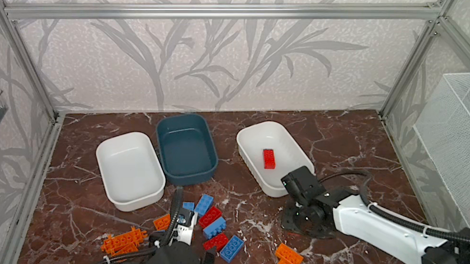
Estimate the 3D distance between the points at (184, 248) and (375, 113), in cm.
96.0
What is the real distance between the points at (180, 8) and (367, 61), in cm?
61.7
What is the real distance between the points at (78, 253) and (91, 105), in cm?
54.7
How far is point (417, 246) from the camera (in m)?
0.48
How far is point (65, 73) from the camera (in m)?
1.14
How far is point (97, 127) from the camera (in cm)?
119.3
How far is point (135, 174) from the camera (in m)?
1.06
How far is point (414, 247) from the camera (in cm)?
49.0
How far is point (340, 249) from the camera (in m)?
0.92
